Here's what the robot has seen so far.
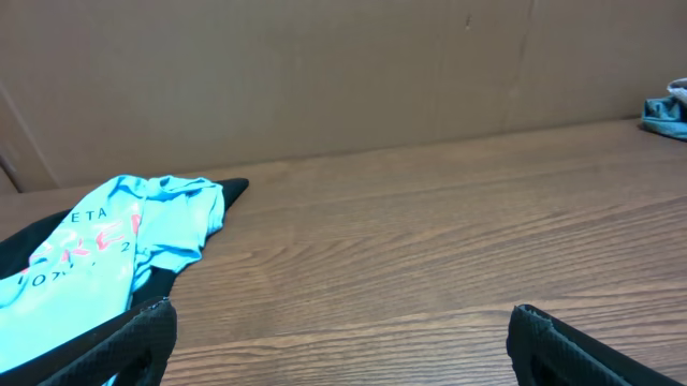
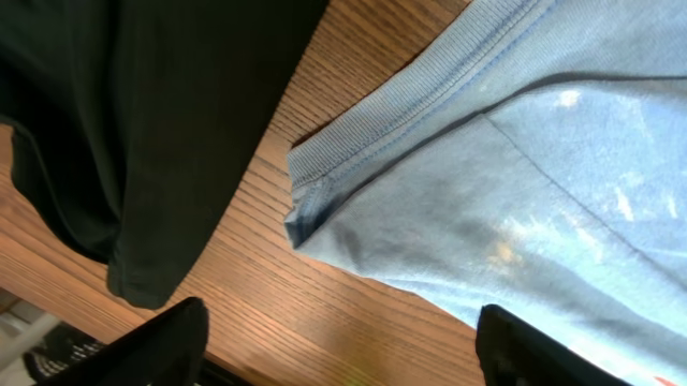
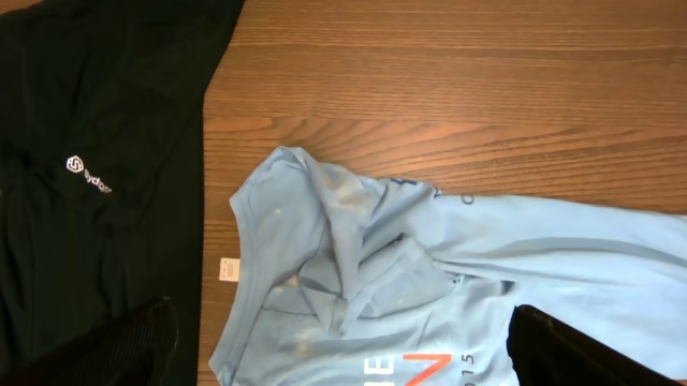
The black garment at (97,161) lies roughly 41.1 cm from the fingertips.
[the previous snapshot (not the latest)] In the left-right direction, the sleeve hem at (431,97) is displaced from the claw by 3.6 cm right.
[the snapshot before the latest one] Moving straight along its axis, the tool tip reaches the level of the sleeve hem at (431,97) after 7.5 cm.
